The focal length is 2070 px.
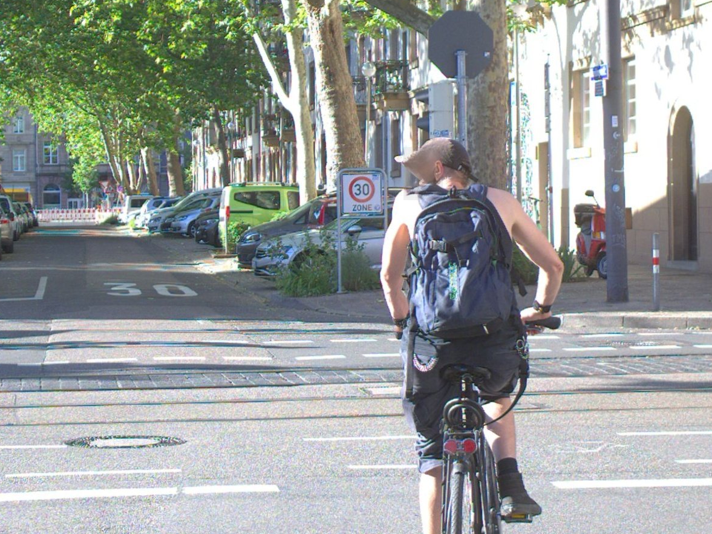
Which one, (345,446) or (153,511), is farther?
(345,446)

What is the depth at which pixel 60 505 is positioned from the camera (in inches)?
424

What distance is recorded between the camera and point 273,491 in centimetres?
1114

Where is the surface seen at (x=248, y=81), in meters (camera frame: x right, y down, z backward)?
(-3.84, -6.60, -74.04)

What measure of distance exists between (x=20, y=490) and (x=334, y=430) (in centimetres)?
338

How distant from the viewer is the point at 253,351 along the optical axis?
22.0 meters

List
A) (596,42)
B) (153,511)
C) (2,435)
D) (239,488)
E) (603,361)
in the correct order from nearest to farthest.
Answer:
(153,511) → (239,488) → (2,435) → (603,361) → (596,42)

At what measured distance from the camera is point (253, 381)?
1863 centimetres

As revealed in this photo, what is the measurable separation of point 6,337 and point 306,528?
1519cm

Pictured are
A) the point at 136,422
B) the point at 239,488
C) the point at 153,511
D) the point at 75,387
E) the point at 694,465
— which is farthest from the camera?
the point at 75,387

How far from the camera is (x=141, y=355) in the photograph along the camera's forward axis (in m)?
21.5

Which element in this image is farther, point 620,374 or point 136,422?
point 620,374

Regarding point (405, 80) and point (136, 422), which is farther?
point (405, 80)

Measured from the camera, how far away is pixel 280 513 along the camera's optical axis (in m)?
10.5

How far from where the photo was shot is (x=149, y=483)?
11453mm

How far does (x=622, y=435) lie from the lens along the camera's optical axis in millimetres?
13762

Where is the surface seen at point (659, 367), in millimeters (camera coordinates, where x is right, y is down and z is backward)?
(2804, 922, -19265)

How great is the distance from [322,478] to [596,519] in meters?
1.89

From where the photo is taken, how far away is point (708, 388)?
17069 mm

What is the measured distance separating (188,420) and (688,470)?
439 centimetres

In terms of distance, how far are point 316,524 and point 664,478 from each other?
2.54 metres

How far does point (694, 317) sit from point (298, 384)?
27.5 ft

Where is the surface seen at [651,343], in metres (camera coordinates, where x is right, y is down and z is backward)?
(3.25, 0.83, -22.90)
